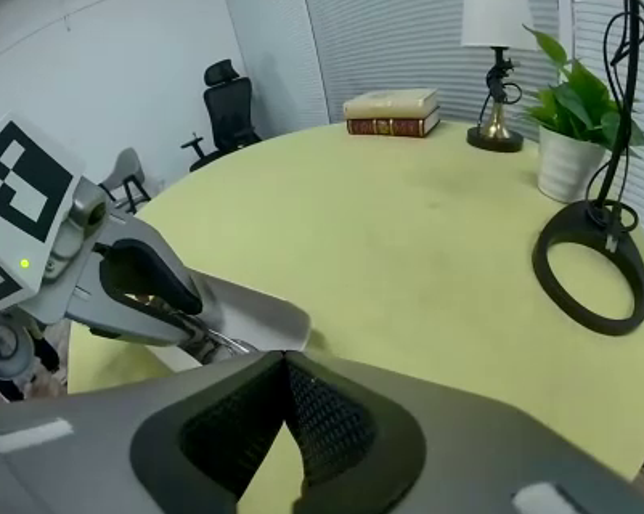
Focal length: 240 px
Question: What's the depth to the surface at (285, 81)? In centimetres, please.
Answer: About 141.5 cm.

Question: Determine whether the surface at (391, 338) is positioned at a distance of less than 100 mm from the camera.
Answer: No.

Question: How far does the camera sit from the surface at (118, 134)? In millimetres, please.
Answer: About 1538 mm.

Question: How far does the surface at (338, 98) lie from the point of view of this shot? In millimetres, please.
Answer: About 1135 mm.

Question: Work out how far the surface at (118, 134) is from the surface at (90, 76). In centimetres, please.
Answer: About 59.8 cm.

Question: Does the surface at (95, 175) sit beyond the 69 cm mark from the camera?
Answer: Yes.

